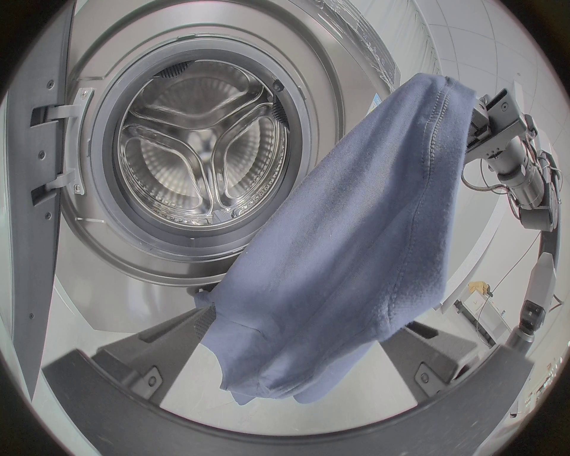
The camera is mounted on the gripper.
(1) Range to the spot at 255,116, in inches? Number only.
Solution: 16.3
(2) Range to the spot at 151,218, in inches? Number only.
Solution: 8.7
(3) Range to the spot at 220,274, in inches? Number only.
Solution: 11.5
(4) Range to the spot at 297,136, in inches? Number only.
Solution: 8.9
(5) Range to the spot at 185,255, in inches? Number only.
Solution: 8.9
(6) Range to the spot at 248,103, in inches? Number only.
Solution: 14.8
